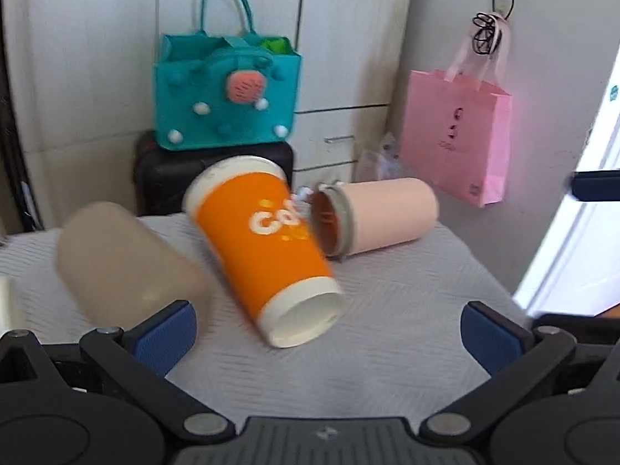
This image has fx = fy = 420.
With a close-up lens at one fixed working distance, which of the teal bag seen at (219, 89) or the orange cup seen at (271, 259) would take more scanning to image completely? the teal bag
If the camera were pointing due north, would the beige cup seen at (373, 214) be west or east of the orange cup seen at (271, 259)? east
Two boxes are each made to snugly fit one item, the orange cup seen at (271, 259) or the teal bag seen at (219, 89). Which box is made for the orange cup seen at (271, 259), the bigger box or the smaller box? the smaller box
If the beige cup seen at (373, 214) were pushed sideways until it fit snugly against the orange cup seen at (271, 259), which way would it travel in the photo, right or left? left
